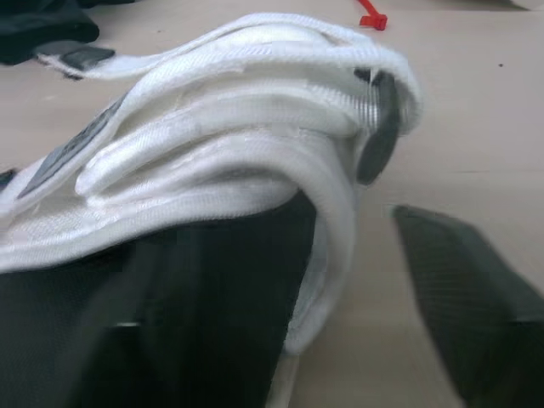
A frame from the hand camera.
[request] What's the z-distance of pixel (256, 100) from the camera? [cm] Digits only.
[reply] 8.3
[request] Distance of pixel (126, 233) from the lens? [cm] Digits only.
[reply] 8.6
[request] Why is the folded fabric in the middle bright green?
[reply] The folded fabric in the middle is white, not bright green.
[request] How far is the straps at pixel (254, 127) from where the picture was taken? [cm] Digits only.
[reply] 8.4
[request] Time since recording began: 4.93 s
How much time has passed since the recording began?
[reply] 4.93 seconds have passed since the recording began.
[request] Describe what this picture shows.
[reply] A close-up of a bunched white fabric item with dark grey patches on a pale surface, with dark gripper fingers at the lower edges.
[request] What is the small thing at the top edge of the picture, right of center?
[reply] A small red plastic tag or tie
